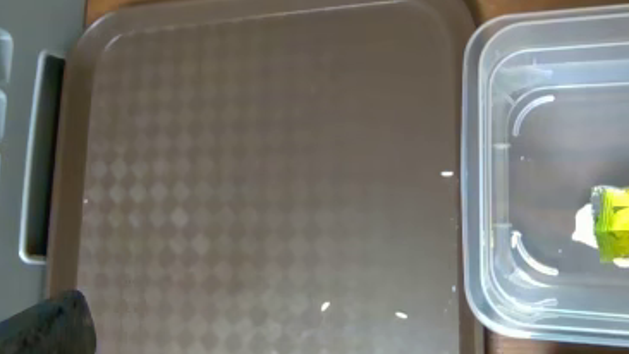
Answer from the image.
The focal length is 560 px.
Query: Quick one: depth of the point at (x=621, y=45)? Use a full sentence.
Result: The range from the camera to the point at (x=621, y=45) is 287mm.
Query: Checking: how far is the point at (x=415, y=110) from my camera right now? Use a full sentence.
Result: Measured from the camera, the point at (x=415, y=110) is 341mm away.
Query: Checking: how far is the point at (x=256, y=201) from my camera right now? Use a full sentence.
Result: In camera coordinates, the point at (x=256, y=201) has a depth of 375mm.
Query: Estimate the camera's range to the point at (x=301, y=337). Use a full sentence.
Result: The camera is separated from the point at (x=301, y=337) by 355mm.
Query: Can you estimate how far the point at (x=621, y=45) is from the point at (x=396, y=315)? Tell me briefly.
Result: Straight-line distance, the point at (x=396, y=315) to the point at (x=621, y=45): 200mm.
